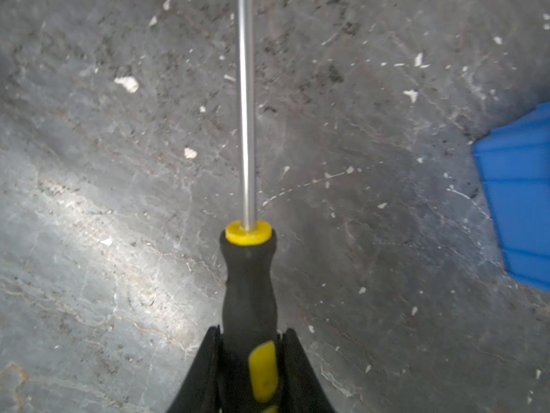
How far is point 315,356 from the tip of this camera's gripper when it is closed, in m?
0.101

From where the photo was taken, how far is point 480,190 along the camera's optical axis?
0.197 m

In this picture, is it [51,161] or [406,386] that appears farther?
[406,386]

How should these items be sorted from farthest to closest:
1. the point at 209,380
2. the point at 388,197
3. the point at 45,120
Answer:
the point at 388,197 → the point at 45,120 → the point at 209,380

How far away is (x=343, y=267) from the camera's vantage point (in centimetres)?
17.3

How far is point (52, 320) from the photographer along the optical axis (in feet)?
0.418

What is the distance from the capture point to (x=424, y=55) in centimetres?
17.6

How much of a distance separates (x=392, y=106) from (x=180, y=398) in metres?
0.195

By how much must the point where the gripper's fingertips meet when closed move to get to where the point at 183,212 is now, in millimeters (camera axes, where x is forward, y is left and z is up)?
(48, 50, 46)

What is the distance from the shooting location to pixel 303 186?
0.526 ft

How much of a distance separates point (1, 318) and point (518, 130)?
0.346 m

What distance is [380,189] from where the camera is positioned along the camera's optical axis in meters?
0.175

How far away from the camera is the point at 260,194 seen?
6.04 inches

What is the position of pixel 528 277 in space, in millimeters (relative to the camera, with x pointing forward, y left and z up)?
(193, -194, -51)

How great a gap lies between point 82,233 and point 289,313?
141 millimetres

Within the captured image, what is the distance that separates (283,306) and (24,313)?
0.156 meters

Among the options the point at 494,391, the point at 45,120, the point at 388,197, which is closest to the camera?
the point at 45,120

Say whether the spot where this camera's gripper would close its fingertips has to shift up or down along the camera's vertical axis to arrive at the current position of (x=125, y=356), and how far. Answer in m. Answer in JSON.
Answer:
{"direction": "down", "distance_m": 0.039}

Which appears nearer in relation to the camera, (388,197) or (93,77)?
(93,77)

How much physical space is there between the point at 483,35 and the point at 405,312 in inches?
8.14

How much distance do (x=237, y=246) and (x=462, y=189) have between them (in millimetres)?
200

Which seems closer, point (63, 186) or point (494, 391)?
point (63, 186)

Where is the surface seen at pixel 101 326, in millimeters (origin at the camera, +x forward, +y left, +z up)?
(134, 107, -69)

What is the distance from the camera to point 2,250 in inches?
4.68

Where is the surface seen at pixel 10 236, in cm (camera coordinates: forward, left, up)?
(11.9, 15.0, -1.6)

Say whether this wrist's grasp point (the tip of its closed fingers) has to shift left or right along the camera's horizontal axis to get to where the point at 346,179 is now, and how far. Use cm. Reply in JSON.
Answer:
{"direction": "right", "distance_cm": 5.8}

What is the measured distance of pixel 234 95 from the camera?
0.145 meters
